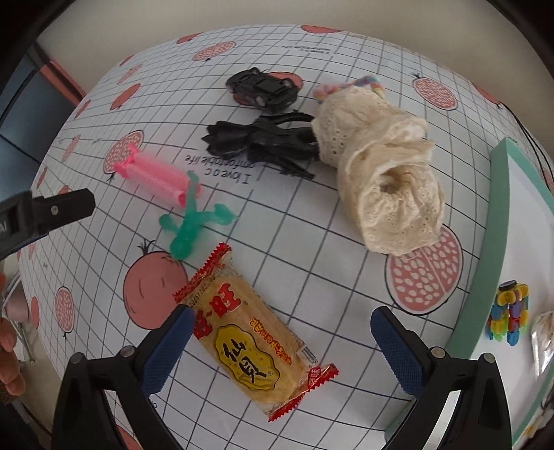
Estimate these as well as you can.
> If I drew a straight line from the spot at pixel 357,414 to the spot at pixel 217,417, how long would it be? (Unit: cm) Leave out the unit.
10.1
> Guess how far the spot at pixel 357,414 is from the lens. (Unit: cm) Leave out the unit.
10.6
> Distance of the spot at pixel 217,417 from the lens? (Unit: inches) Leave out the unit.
4.3
